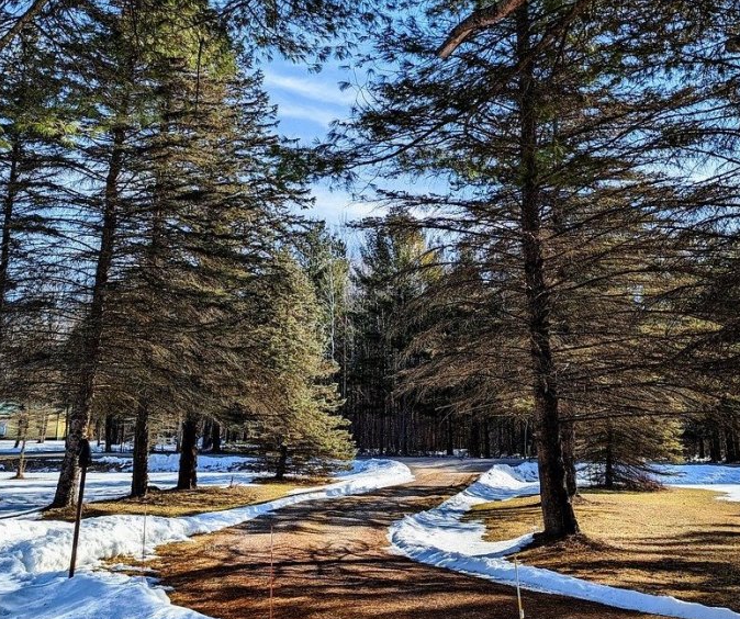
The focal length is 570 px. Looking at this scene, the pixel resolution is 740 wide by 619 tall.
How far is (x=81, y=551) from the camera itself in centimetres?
864

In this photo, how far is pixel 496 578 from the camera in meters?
7.77

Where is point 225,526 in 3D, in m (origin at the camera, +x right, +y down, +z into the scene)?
(-2.92, 4.38, 11.91)

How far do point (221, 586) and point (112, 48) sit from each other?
241 inches

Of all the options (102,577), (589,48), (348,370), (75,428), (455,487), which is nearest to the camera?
(589,48)

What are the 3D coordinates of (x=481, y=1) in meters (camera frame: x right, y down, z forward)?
(0.95, -2.62, 4.71)

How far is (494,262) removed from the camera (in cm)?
993

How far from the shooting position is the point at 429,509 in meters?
15.4

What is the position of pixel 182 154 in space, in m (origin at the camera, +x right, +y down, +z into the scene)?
(-4.29, -3.57, 13.04)

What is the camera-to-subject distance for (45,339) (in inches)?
496

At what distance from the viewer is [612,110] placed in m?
8.54

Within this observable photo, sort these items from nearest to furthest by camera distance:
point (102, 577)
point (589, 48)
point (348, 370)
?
point (589, 48)
point (102, 577)
point (348, 370)

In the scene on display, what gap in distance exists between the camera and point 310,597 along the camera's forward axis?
6754mm

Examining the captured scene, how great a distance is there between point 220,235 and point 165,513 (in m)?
6.50

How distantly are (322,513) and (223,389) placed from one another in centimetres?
385

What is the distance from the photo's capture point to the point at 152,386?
1303 cm

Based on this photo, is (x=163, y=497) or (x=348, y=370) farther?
(x=348, y=370)

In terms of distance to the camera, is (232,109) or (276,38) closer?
(276,38)

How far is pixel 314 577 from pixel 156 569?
2274 mm

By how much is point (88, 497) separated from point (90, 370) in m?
6.11

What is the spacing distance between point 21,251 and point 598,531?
13537 mm

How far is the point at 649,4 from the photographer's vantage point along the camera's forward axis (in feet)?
15.0

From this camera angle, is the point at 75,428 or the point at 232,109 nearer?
the point at 75,428
